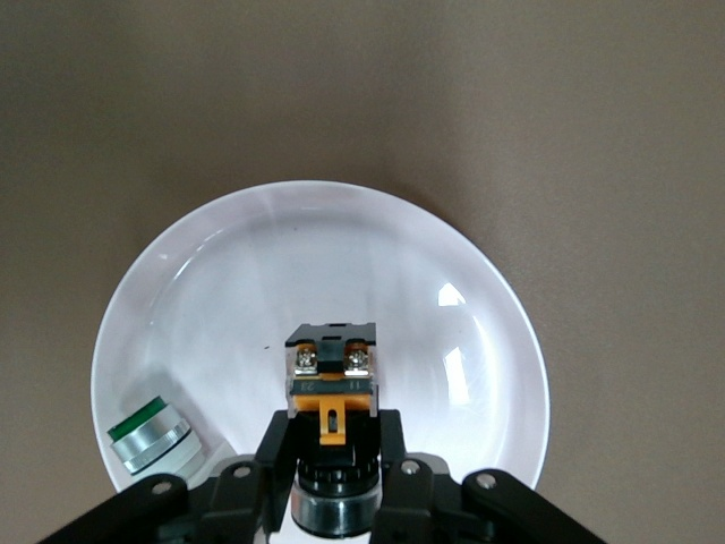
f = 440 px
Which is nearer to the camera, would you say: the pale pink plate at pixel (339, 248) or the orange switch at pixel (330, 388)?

The orange switch

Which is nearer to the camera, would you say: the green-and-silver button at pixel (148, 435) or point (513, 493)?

Point (513, 493)

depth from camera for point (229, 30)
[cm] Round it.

Approximately 17 centimeters

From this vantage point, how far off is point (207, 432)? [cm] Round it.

Approximately 19 centimeters

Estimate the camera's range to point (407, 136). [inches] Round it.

Approximately 7 inches

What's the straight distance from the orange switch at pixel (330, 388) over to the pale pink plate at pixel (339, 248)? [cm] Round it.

Approximately 6 centimeters

